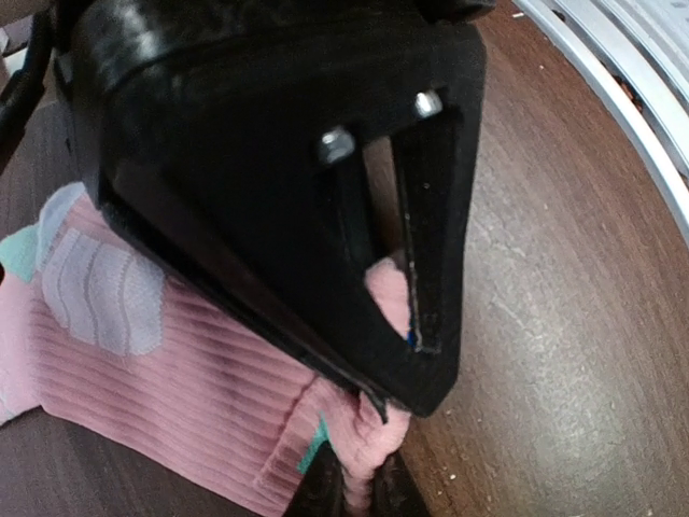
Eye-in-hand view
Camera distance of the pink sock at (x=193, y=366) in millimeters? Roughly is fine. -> 108 mm
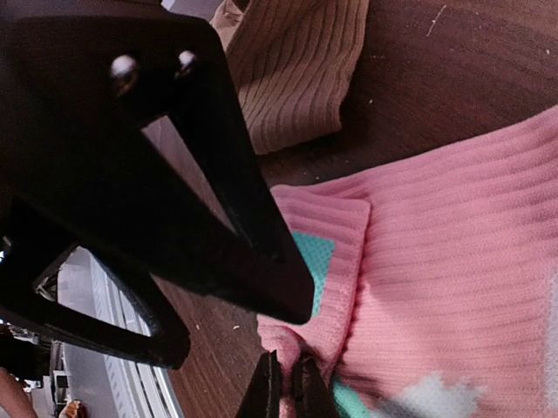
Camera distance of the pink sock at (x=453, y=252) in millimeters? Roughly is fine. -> 68 mm
